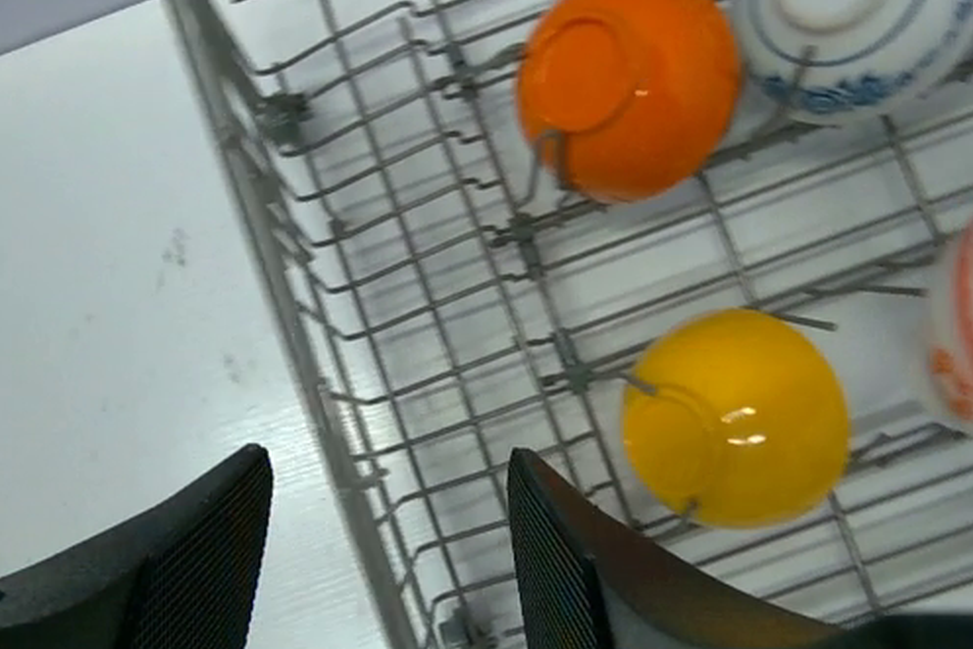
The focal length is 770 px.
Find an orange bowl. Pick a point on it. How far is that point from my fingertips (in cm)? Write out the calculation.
Where the fingertips would meet: at (386, 461), depth ≈ 14.9 cm
Orange bowl: at (630, 71), depth ≈ 34.8 cm
Ahead = object depth − fingertip depth = 34.8 − 14.9 = 19.9 cm
Right of the fingertips ≈ 10.3 cm
Down from the fingertips ≈ -15.3 cm
Straight-line distance = √(ahead² + right² + down²) = √(19.9² + 10.3² + (-15.3)²) = 27.1 cm
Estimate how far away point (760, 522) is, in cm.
36.0
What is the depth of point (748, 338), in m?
0.351
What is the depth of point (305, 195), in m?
0.489
